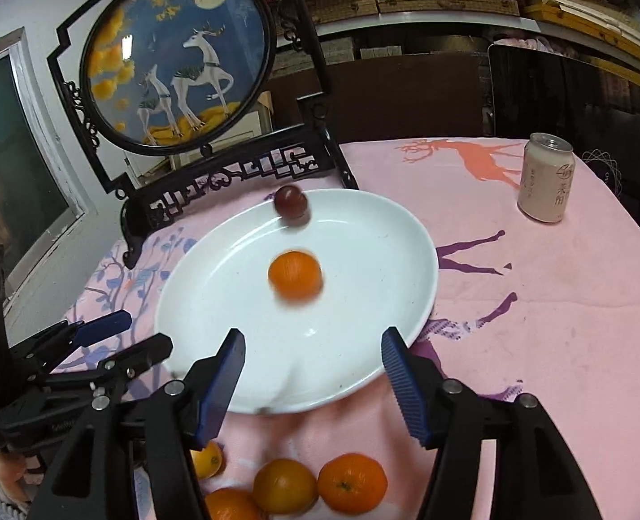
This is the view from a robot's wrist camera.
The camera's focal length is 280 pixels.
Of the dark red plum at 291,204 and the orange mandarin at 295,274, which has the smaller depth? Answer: the orange mandarin
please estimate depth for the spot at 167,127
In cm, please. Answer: 32.5 cm
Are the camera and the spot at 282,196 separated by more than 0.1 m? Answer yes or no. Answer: yes
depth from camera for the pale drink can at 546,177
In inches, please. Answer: 7.9 in
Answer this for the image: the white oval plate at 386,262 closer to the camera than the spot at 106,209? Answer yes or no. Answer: yes
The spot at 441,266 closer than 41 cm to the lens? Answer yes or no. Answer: yes
